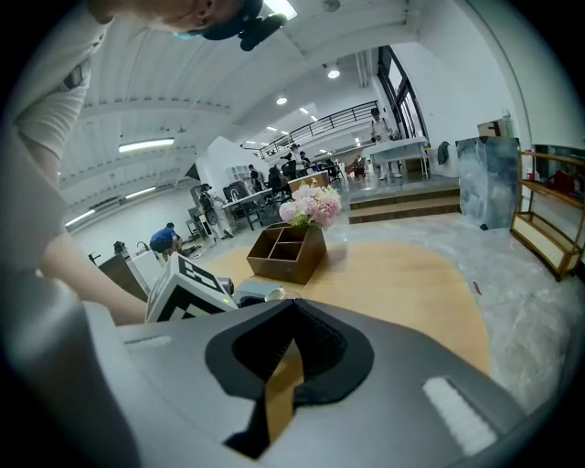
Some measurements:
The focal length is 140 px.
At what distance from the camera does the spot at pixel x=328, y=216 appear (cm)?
Around 31.8 centimeters.
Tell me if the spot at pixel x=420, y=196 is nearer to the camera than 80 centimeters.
Nope.
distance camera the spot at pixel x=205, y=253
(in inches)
Around 98.7 inches.
